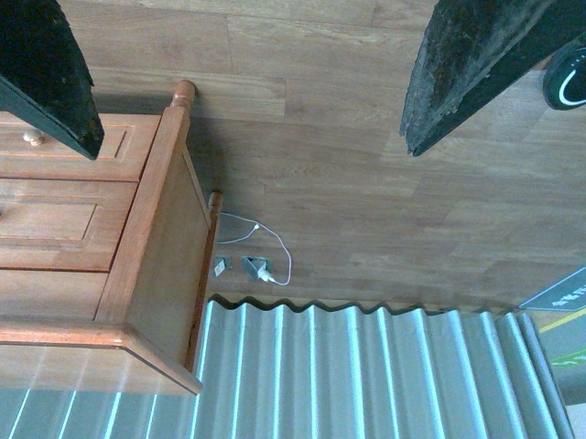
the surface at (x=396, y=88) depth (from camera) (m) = 0.728
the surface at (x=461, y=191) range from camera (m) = 1.002
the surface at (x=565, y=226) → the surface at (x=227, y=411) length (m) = 1.376
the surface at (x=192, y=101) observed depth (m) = 0.762
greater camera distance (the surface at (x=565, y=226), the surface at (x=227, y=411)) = surface at (x=227, y=411)
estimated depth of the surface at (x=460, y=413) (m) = 1.454
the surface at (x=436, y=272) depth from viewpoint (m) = 1.431
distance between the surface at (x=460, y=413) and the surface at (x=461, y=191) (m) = 0.999
